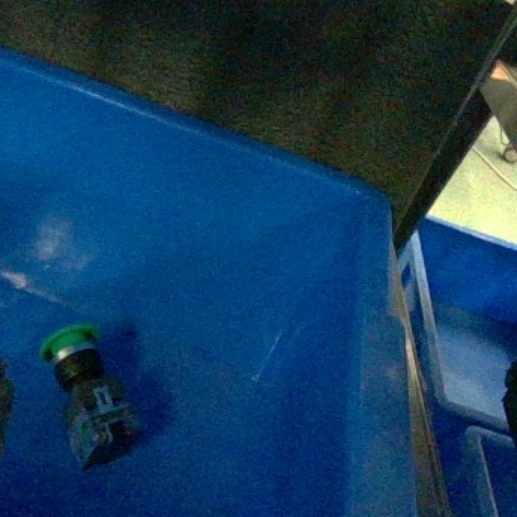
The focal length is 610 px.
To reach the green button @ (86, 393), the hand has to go left.
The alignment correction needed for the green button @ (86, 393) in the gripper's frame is 8.1 centimetres to the left and 18.7 centimetres down.
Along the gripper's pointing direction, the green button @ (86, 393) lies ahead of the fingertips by 18.0 centimetres.
